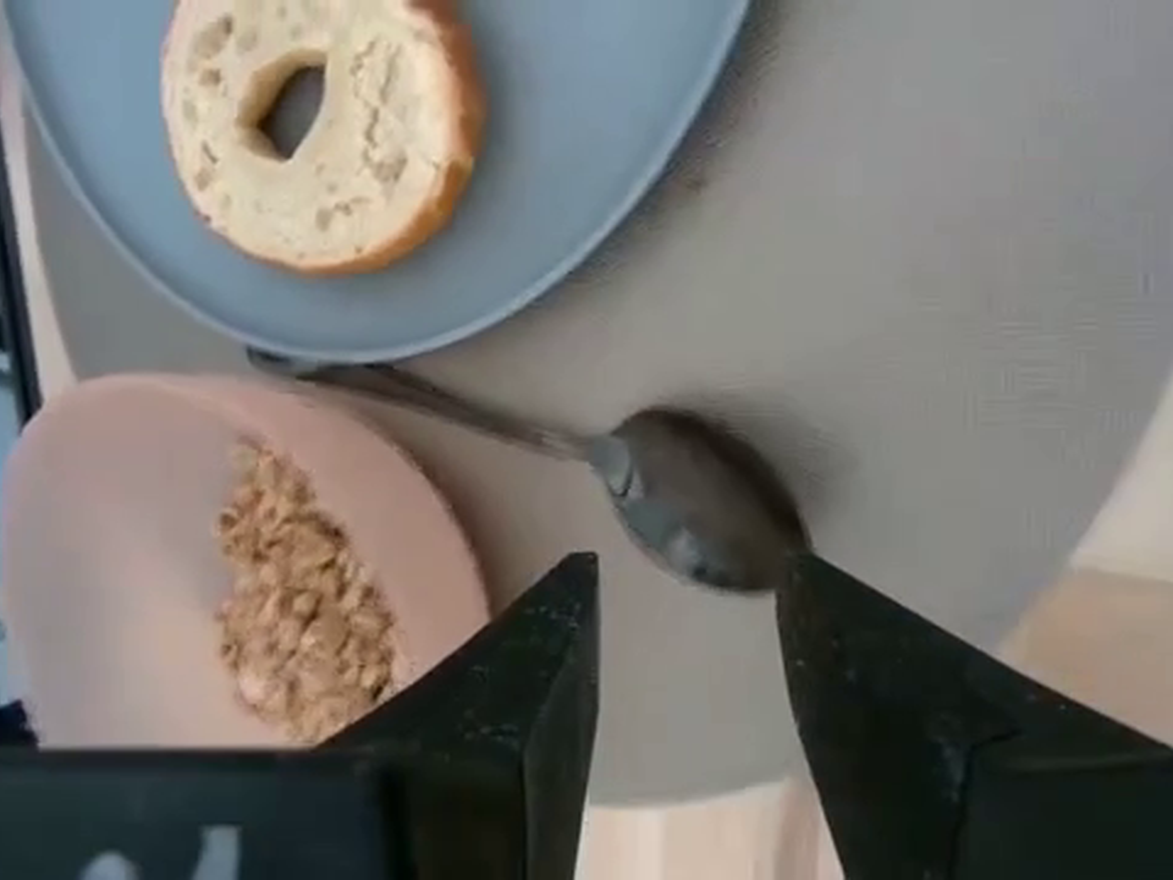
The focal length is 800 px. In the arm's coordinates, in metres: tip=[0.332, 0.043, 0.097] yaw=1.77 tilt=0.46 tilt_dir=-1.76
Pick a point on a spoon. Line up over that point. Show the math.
Spoon: at (702, 499)
Spot straight below the gripper: (828, 454)
Offset right in the picture ~ -0.026 m
Offset up in the picture ~ -0.010 m
Picture right, in the arm's axes = (cos(yaw), sin(yaw)) = (cos(1.77), sin(1.77)) = (-0.198, 0.980)
Picture up, in the arm's axes = (-sin(yaw), cos(yaw)) = (-0.980, -0.198)
Move = offset right * picture right + offset up * picture up = -0.026 * (-0.198, 0.980) + (-0.010) * (-0.980, -0.198) = (0.015, -0.024) m
Target = tip + move = (0.332, 0.043) + (0.015, -0.024) = (0.347, 0.019) m
Distance to move = sqrt(0.015**2 + (-0.024)**2) = 0.028 m
Lined up before the move (within 0.02 m)? 0.028 >= 0.02, so no
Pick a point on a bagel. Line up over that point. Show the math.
Bagel: at (331, 209)
Spot straight below the gripper: (828, 454)
Offset right in the picture ~ -0.130 m
Offset up in the picture ~ 0.061 m
Picture right, in the arm's axes = (cos(yaw), sin(yaw)) = (cos(1.77), sin(1.77)) = (-0.198, 0.980)
Picture up, in the arm's axes = (-sin(yaw), cos(yaw)) = (-0.980, -0.198)
Move = offset right * picture right + offset up * picture up = -0.130 * (-0.198, 0.980) + 0.061 * (-0.980, -0.198) = (-0.034, -0.139) m
Target = tip + move = (0.332, 0.043) + (-0.034, -0.139) = (0.298, -0.096) m
Distance to move = sqrt((-0.034)**2 + (-0.139)**2) = 0.143 m
Lined up before the move (within 0.02 m)? 0.143 >= 0.02, so no
